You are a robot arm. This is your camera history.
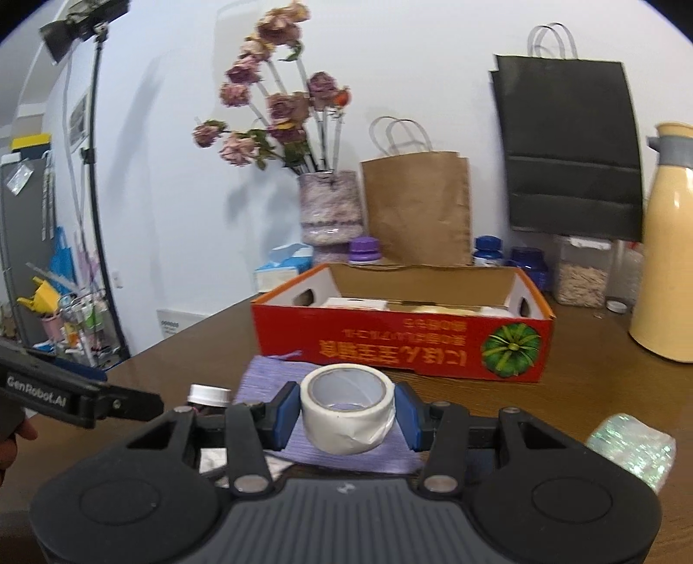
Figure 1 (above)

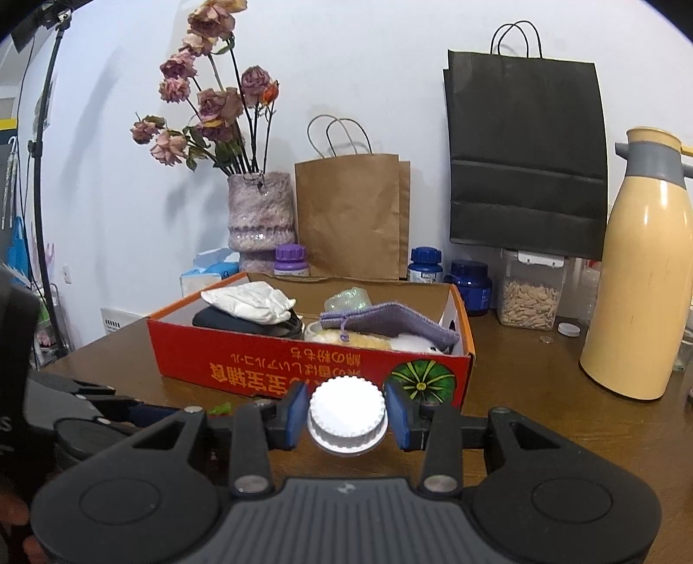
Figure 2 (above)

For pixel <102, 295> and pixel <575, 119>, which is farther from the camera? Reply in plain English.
That would be pixel <102, 295>.
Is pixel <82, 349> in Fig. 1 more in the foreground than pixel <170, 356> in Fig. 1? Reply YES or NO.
NO
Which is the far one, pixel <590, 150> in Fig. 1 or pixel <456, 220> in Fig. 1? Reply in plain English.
Pixel <456, 220> in Fig. 1 is the more distant one.
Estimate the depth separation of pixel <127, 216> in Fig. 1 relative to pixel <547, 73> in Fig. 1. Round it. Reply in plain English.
Depth difference is 77 centimeters.
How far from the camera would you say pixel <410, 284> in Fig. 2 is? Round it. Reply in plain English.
About 45 centimeters from the camera.
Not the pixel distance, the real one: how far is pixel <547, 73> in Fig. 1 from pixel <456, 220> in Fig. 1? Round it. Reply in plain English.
It comes to 34 centimeters.
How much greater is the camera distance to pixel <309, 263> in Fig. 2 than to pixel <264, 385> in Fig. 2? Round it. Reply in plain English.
32 centimeters more distance.
